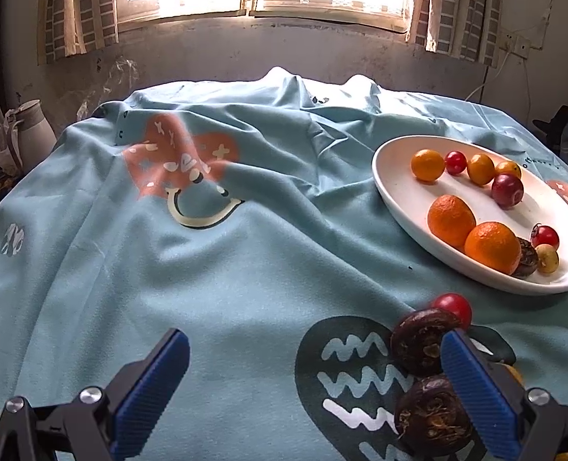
Tell me the distance from the viewpoint to the pale blue cloth located at (238, 275). In millimetres, please.
Answer: 220 mm
Tell me the distance from the viewpoint to the dark teal heart located at (364, 427). In millimetres, please.
Answer: 137 mm
Tell me the distance from the viewpoint to the spot at pixel (223, 58). In millimetres, please.
Answer: 958 mm
Tell me the distance from the viewpoint to the spot at pixel (158, 142). In millimetres, please.
Answer: 317 mm
Tell me the distance from the viewpoint to the spot at pixel (407, 63). In millimetres, please.
Answer: 959 mm
Tell me the distance from the viewpoint to the spot at pixel (470, 449). In millimetres, please.
Answer: 120 mm
Between the spot at pixel (264, 304) and the spot at pixel (151, 142), which is further from where the shot was taken?
Answer: The spot at pixel (151, 142)
